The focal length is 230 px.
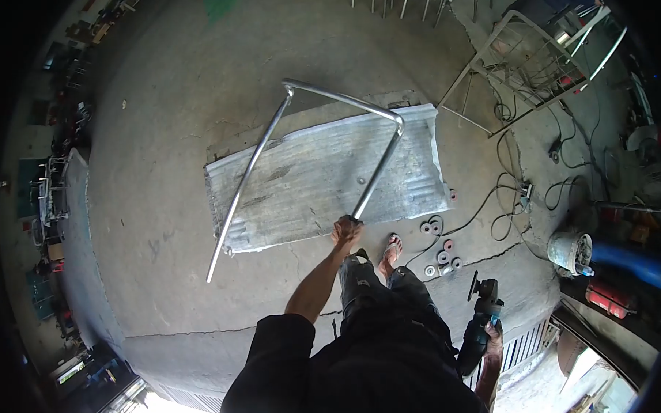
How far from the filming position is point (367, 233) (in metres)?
1.37

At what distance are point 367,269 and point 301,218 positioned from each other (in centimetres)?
29.0

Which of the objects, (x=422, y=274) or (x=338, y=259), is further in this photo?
(x=422, y=274)

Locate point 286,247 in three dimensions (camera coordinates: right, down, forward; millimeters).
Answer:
(-286, 264, 1426)

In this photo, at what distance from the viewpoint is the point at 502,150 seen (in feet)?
4.05

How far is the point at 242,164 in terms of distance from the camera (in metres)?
0.80

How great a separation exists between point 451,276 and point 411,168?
98.3cm

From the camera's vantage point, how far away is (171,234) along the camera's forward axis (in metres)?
1.58

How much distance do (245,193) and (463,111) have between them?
1.42m

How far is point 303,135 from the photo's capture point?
2.515 ft

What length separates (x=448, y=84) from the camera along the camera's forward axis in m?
1.23

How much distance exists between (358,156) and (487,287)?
1.831 ft

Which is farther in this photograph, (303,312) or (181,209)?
(181,209)

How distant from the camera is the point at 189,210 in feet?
5.04

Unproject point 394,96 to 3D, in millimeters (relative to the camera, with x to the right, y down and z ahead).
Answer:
(224, -399, 715)

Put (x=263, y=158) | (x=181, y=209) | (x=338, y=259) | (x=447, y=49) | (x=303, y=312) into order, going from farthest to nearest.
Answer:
(x=181, y=209) > (x=447, y=49) > (x=263, y=158) > (x=338, y=259) > (x=303, y=312)

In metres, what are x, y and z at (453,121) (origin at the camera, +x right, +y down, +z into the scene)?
(0.797, -0.572, 1.244)

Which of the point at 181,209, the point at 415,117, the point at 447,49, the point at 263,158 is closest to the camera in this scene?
the point at 415,117

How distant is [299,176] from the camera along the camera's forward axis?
77.0 cm

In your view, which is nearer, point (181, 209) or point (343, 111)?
point (343, 111)

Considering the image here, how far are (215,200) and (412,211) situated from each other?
0.75 m

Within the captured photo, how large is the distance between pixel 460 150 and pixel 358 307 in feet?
3.96

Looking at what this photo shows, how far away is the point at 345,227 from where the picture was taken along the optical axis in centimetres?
61.7
